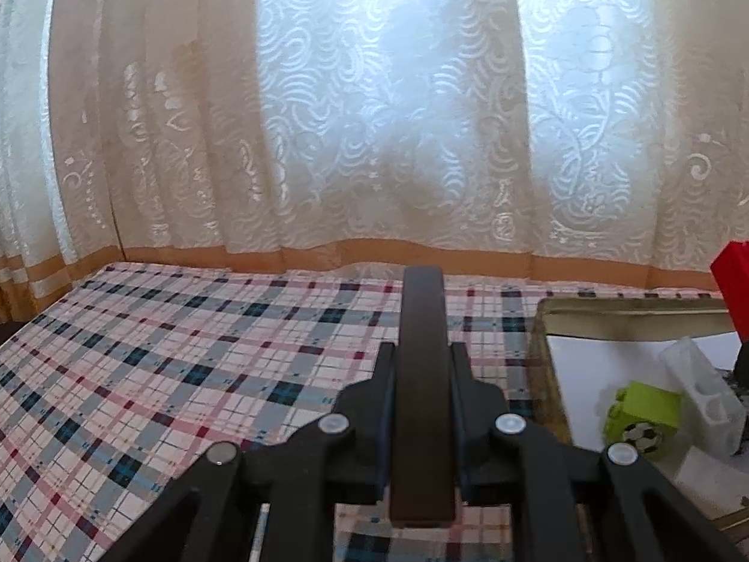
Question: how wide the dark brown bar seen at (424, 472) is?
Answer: roughly 0.015 m

